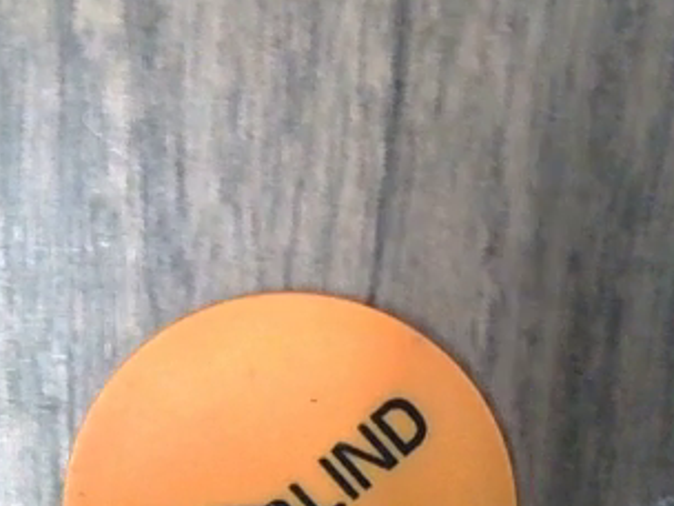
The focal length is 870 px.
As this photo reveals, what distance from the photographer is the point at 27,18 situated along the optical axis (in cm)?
9.2

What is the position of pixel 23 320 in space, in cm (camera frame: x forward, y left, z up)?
(9.1, 3.4, -0.7)

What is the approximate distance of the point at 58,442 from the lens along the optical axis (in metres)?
0.091

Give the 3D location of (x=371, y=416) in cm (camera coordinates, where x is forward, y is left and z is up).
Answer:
(9.1, -0.4, -1.7)

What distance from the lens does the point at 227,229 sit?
93mm

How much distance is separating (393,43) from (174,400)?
44 mm

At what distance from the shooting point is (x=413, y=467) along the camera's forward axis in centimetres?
9.1

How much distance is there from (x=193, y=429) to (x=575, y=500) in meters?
0.043

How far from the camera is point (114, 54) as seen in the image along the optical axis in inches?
3.64

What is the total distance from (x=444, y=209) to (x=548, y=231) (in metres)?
0.011

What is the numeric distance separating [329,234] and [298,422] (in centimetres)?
2.0

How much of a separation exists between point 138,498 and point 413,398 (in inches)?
1.22

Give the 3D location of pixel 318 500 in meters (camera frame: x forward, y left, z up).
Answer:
(0.090, 0.002, -0.026)

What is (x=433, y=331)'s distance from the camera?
9.5 cm

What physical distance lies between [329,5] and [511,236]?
0.031 m

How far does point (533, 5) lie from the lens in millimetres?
96

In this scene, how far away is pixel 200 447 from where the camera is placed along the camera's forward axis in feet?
0.291

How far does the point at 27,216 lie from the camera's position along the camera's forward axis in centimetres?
9.1
